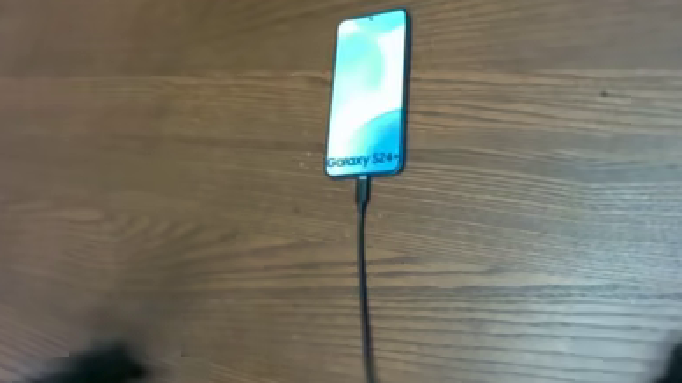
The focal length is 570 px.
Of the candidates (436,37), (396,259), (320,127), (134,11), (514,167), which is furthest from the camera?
(134,11)

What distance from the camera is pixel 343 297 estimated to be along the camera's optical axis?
1.595 feet

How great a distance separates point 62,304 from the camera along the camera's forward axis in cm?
65.5

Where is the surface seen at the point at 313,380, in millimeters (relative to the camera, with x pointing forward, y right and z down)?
(481, -21, 155)

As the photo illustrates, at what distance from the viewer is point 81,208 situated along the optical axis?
679mm

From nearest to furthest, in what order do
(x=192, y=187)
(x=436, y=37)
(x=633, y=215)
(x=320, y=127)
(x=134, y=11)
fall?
(x=633, y=215) → (x=436, y=37) → (x=320, y=127) → (x=192, y=187) → (x=134, y=11)

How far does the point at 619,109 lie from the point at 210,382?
41.8 centimetres

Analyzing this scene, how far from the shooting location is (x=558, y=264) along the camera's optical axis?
0.406 metres

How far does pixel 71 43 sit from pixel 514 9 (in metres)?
0.583

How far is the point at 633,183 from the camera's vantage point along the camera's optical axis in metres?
0.392

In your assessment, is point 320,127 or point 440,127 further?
point 320,127

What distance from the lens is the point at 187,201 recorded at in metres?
0.600

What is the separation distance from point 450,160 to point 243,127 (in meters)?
0.227

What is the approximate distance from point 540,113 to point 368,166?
15.1 centimetres

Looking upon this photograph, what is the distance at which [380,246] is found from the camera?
1.576 ft

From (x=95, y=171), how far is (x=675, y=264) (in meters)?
0.600

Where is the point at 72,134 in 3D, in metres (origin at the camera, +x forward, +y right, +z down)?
(0.720, -0.320, -0.070)

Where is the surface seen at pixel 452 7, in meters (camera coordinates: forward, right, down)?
(0.501, 0.101, -0.166)

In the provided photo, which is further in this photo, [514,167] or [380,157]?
[380,157]

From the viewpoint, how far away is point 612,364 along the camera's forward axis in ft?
1.224

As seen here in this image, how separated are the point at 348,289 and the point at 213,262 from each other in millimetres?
150

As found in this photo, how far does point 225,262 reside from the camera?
0.556m

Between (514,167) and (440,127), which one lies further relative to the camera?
(440,127)
